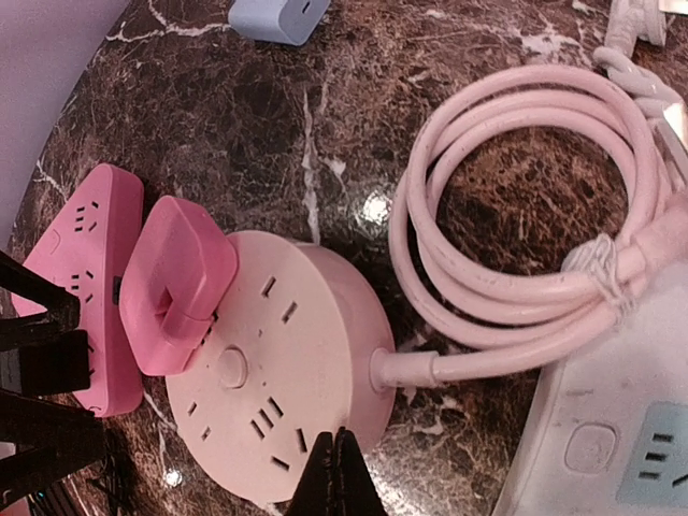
Compute the depth difference, pixel [13, 239] minus pixel [464, 491].
approx. 8.2 inches
Compute the depth difference, pixel [445, 155] minus pixel [576, 313].
approx. 1.6 inches
Compute the depth difference, pixel [364, 241] minus pixel [631, 158].
approx. 2.3 inches
